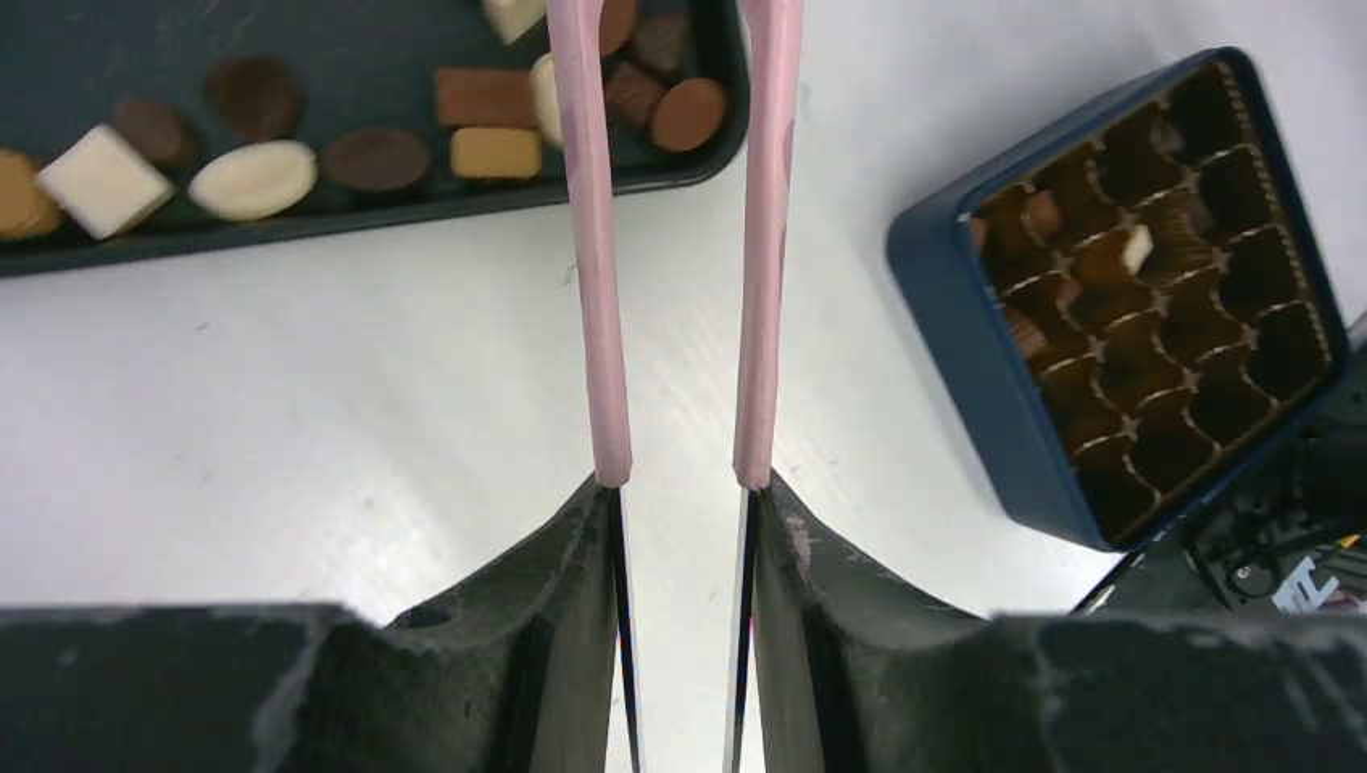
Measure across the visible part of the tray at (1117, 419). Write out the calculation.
Physical span ≈ 19.8 cm
Edges: (955, 398), (1309, 231)
Span in the image = √((1309 − 955)² + (398 − 231)²) = 391 px
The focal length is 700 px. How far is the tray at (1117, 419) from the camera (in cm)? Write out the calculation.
Distance = focal length × physical span / span in the image = 700 × 19.8 / 391 = 35.4 cm
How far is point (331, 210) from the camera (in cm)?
25.8
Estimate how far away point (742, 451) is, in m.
0.124
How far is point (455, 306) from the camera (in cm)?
28.5
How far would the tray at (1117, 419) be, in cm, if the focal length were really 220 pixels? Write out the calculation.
Distance = focal length × physical span / span in the image = 220 × 19.8 / 391 = 11.1 cm
